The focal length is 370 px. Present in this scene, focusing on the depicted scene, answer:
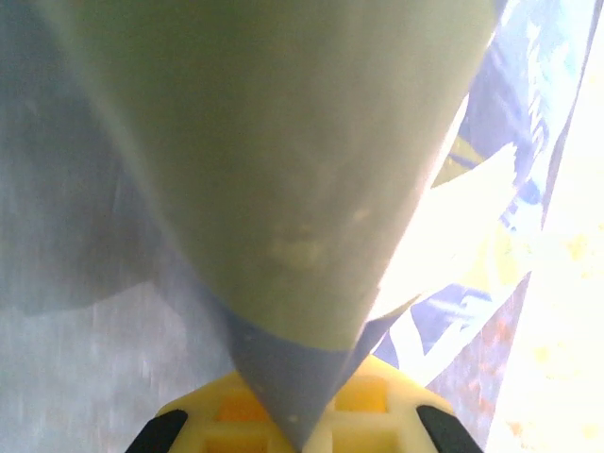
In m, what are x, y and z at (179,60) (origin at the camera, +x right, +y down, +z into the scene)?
(-0.027, -0.038, 0.084)

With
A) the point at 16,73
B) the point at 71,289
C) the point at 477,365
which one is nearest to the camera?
the point at 16,73

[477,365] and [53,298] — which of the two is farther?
[477,365]

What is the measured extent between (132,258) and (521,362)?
1.525 feet

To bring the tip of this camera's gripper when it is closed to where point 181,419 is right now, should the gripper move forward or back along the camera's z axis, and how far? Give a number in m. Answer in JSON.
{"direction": "back", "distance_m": 0.032}

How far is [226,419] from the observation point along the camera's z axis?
0.223 feet

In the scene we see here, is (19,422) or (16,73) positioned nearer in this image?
(16,73)

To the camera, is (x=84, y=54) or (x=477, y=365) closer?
(x=84, y=54)

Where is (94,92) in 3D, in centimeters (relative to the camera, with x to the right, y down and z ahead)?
(-4.6, -3.1, 8.3)

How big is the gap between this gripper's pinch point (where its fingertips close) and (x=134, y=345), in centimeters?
5.4

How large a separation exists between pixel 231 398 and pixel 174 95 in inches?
2.67

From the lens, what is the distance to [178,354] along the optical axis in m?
0.12

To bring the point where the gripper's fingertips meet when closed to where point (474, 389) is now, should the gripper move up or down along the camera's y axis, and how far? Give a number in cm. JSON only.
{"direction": "down", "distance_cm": 12.8}

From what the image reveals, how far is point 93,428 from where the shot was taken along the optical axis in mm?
112

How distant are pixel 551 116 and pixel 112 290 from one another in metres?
0.29

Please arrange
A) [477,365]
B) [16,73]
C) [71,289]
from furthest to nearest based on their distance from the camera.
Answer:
1. [477,365]
2. [71,289]
3. [16,73]

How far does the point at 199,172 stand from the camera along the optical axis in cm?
9.6

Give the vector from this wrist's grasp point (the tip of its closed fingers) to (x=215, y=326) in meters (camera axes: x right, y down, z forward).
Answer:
(-0.029, -0.001, 0.034)

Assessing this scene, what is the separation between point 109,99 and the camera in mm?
85

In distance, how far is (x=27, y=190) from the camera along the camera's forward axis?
3.21 inches

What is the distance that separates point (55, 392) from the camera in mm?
101

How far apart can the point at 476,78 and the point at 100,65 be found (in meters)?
0.17

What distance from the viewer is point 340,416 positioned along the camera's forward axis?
0.200 feet

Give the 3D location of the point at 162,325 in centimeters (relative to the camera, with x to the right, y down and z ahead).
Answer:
(-4.2, 3.0, 11.5)

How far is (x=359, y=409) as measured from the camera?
72mm

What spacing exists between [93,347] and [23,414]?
23mm
